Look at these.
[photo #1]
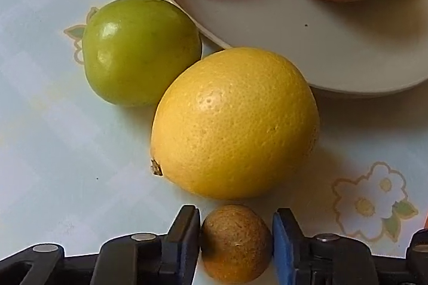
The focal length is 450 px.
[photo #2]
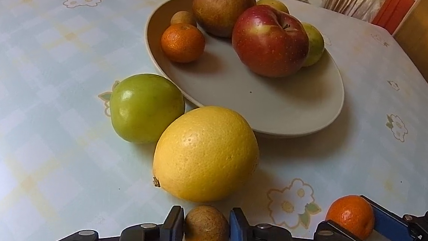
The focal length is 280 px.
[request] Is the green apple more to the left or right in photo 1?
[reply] left
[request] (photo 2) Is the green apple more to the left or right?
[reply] left
